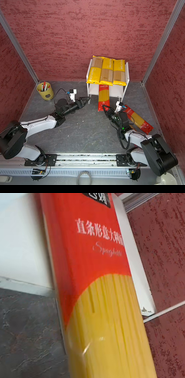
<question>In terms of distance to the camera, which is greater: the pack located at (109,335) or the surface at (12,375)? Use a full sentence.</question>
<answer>Checking the pack located at (109,335) against the surface at (12,375), the farther from the camera turns out to be the surface at (12,375).</answer>
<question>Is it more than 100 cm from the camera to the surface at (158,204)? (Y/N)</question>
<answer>N</answer>
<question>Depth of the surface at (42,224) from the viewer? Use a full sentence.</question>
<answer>Measured from the camera, the surface at (42,224) is 23.0 cm away.</answer>
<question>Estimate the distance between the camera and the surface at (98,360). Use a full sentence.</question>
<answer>The camera sees the surface at (98,360) at a depth of 19.9 cm.</answer>
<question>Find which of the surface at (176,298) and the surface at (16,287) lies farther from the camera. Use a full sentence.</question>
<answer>Seen from the camera, of the surface at (176,298) and the surface at (16,287) the further one is the surface at (176,298).</answer>
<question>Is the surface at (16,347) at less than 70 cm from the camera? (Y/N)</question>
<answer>Y</answer>
